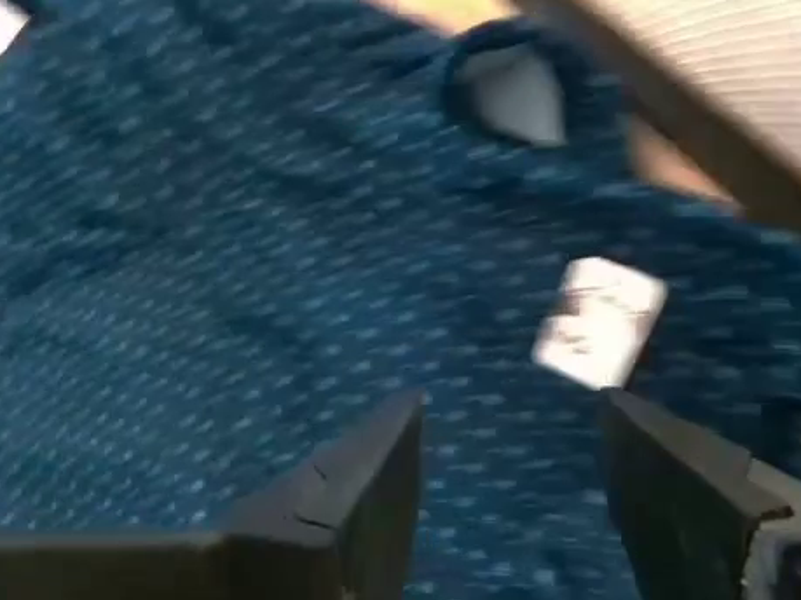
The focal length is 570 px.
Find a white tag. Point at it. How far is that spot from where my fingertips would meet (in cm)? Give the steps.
Where the fingertips would meet: at (515, 413), depth: about 10.9 cm
White tag: at (595, 332), depth: about 23.2 cm
Forward = object depth - fingertip depth = 23.2 - 10.9 = 12.3 cm
Right of the fingertips: about 4.5 cm
Down from the fingertips: about -1.2 cm
Distance = sqrt(forward^2 + right^2 + down^2) = sqrt(12.3^2 + 4.5^2 + (-1.2)^2) = 13.2 cm
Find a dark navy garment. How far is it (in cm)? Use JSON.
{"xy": [266, 246], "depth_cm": 30.8}
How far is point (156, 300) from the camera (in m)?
0.335
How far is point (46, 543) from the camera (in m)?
0.035
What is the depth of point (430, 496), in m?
0.238
